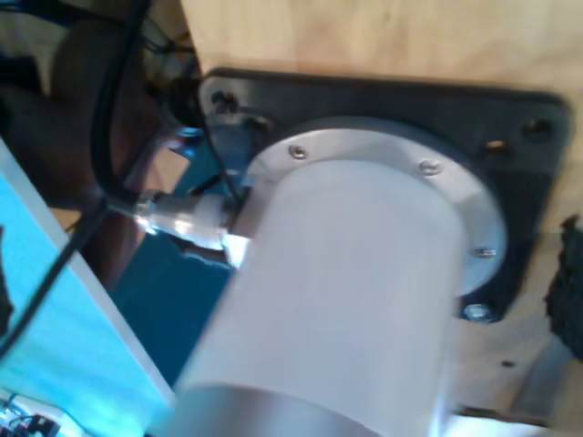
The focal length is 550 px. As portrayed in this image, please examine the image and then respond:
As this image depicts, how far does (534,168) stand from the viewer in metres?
0.217

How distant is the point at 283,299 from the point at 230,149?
0.095 metres

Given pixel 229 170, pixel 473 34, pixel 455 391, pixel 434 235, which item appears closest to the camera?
pixel 473 34

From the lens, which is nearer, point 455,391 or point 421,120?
point 421,120

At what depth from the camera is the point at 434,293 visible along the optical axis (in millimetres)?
204

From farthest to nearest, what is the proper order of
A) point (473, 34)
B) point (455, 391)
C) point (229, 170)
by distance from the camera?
point (455, 391)
point (229, 170)
point (473, 34)

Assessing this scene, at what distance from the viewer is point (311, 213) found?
0.207 m

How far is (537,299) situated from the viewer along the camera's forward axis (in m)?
0.283

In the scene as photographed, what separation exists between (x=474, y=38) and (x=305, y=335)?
4.38 inches

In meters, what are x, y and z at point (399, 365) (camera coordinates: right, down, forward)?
(0.035, 0.046, 0.178)

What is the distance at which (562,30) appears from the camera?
0.569 feet

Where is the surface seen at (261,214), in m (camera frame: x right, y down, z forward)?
(-0.011, -0.003, 0.227)

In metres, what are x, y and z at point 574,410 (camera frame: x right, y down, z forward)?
(0.097, 0.064, 0.190)

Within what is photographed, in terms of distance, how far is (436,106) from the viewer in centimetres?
20.5

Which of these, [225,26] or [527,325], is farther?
[527,325]

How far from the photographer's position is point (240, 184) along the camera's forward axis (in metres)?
0.256

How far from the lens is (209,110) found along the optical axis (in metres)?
0.240

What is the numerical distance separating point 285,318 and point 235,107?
9.9 cm

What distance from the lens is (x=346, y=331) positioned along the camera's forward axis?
17.6 cm

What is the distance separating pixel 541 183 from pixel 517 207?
0.056 ft

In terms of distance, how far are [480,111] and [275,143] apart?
0.082 m

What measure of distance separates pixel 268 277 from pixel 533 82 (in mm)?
112

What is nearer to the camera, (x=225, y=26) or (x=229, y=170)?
(x=225, y=26)
